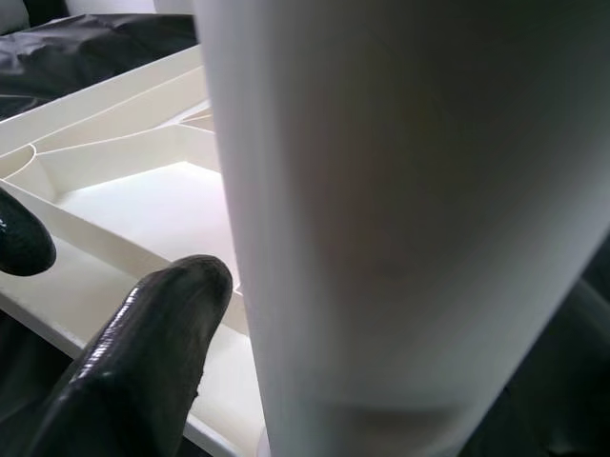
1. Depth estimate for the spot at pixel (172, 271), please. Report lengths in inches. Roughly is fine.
3in.
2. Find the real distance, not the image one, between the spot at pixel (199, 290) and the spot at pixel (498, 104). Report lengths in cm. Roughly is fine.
That's roughly 6cm.
